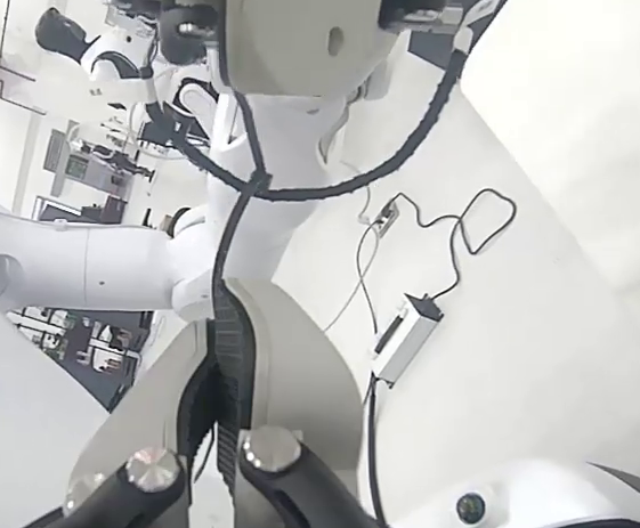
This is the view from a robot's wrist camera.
larger camera distance point [237, 144] or point [520, 433] ... point [520, 433]
larger camera distance point [343, 220] or point [565, 292] ... point [343, 220]
larger camera distance point [341, 33] or point [533, 436] ... point [533, 436]
point [343, 220] to point [237, 144] dist ... 7 ft
